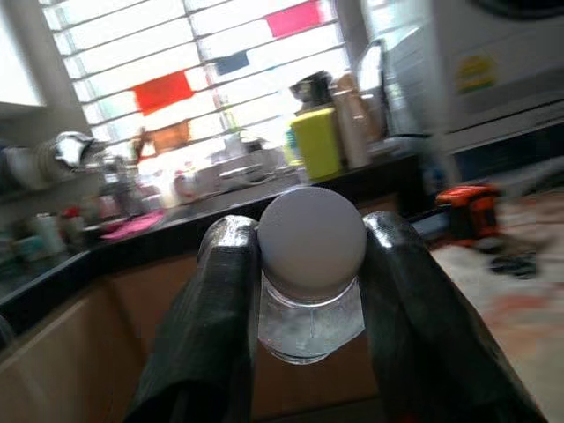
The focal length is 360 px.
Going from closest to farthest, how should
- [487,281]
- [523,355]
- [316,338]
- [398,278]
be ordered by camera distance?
1. [398,278]
2. [316,338]
3. [523,355]
4. [487,281]

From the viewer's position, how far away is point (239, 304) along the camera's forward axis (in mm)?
63

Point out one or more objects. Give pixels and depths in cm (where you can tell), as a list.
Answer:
- clear bottle (310, 322)
- white round cap (312, 241): 8.7 cm

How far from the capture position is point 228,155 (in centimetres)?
154.4

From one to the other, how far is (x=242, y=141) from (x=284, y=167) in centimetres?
22.0

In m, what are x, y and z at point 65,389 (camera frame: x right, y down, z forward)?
(-0.551, 0.452, 0.893)

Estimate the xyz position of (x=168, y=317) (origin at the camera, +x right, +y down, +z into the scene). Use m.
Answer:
(-0.021, 0.019, 0.064)

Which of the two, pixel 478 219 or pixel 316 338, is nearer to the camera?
pixel 316 338

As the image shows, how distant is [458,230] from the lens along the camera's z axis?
0.612 meters

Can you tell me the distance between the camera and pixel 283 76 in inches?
58.66

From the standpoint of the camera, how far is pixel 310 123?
1.097 meters

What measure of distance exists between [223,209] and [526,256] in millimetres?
796

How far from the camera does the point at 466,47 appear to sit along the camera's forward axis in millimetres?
862

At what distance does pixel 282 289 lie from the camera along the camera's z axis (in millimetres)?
88

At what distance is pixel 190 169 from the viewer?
158.5 centimetres

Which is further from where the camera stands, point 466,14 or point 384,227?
point 466,14

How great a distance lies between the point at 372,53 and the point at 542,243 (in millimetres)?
724

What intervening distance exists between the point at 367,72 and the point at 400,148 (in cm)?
25.7
